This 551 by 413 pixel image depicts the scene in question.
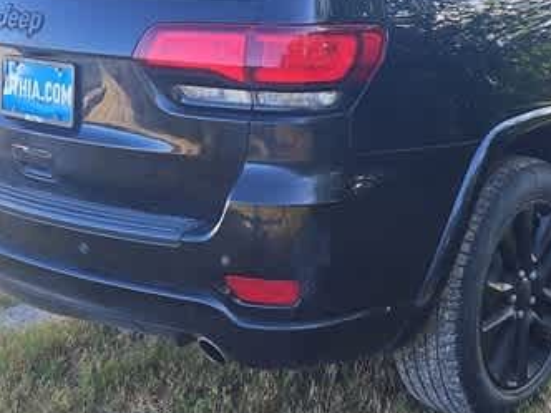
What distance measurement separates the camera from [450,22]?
8.39ft

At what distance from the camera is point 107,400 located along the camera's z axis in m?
3.19

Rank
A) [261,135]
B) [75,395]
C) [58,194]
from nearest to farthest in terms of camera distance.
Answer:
1. [261,135]
2. [58,194]
3. [75,395]

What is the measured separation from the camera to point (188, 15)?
2.35 m

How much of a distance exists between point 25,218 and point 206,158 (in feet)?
2.06

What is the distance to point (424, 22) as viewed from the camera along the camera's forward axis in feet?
8.15

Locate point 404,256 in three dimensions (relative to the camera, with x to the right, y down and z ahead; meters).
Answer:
(0.32, 0.13, 2.50)

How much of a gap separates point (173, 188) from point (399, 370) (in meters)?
0.90

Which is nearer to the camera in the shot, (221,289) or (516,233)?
(221,289)

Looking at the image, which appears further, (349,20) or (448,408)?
(448,408)

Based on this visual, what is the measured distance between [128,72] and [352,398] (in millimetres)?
1282

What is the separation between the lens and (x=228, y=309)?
241 cm

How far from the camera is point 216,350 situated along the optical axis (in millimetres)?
2486

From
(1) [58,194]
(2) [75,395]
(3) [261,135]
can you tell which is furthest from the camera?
(2) [75,395]

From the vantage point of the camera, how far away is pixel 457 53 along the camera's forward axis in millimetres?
2560

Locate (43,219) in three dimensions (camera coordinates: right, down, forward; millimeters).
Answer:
(-599, 32, 2660)

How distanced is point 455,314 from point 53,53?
1.26 metres

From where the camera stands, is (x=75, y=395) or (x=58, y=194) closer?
(x=58, y=194)

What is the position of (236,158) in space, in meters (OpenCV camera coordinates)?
(-0.09, -0.11, 2.31)

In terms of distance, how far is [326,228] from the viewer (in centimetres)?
231

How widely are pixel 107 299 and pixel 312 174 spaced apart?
67cm

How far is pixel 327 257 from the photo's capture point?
7.68ft

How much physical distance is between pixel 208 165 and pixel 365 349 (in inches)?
24.4
